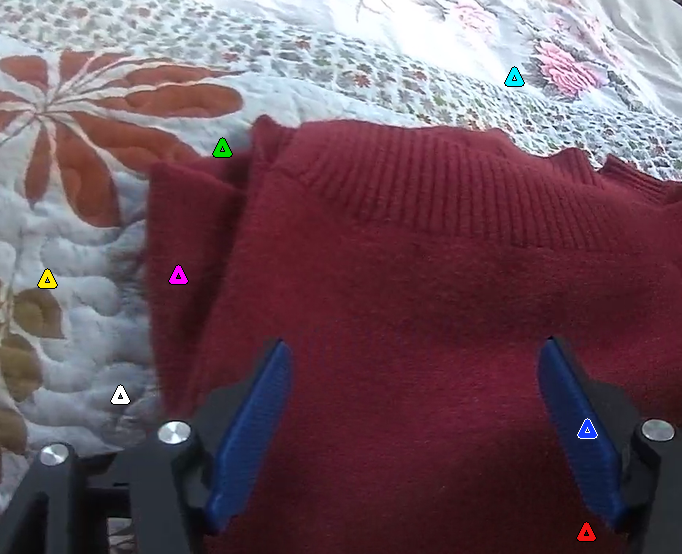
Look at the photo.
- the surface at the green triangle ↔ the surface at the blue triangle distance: 7.8 in
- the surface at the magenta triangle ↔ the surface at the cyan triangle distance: 24.8 in
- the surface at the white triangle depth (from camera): 6.5 in
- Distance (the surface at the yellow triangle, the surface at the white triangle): 2.3 in
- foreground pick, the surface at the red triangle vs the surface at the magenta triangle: The surface at the red triangle
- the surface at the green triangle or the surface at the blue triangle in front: The surface at the blue triangle
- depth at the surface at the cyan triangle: 24.0 in
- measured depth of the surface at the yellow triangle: 6.6 in
